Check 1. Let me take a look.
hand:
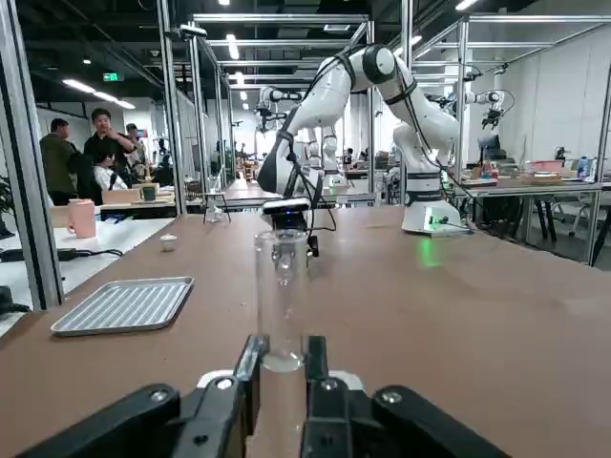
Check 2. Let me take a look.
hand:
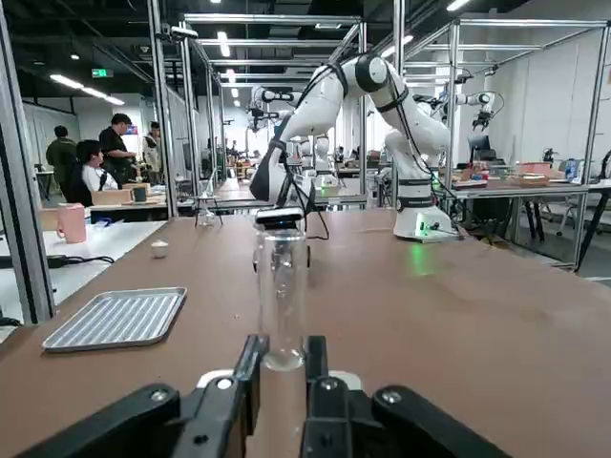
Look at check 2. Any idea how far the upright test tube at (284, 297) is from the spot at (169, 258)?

It's about 1.088 m.

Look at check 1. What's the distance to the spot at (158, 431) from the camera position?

Approximately 0.098 m.

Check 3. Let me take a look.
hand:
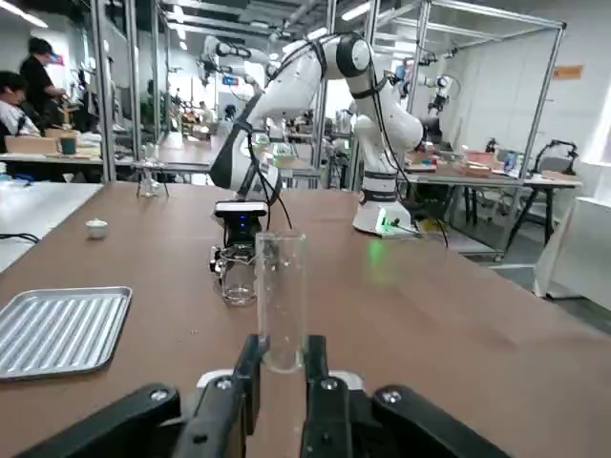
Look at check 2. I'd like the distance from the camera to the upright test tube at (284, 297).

0.142 m from the camera.

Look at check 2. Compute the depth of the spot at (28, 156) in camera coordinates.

I'd estimate 0.675 m.

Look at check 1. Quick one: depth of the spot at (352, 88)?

1.021 m or so.

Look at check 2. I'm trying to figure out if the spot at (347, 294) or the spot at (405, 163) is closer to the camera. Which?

The spot at (347, 294), by the look of it.

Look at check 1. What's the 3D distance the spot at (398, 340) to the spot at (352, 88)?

Estimated: 0.731 m.

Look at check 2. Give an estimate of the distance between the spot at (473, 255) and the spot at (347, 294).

About 0.479 m, straight-line.

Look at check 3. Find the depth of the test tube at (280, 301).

Close to 0.136 m.

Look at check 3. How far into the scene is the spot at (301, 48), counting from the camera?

Roughly 0.867 m.

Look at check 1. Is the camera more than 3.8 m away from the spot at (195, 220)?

no

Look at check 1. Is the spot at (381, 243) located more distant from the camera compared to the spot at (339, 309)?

yes

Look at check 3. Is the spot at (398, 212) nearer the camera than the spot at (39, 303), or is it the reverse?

Going with the spot at (39, 303).

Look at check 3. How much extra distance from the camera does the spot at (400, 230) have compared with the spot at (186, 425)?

It's 1.177 m farther away.

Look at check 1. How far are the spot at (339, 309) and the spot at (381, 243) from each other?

About 0.523 m.

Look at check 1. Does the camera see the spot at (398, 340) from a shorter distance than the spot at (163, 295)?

yes

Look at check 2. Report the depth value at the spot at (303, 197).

The camera is 0.999 m from the spot at (303, 197).

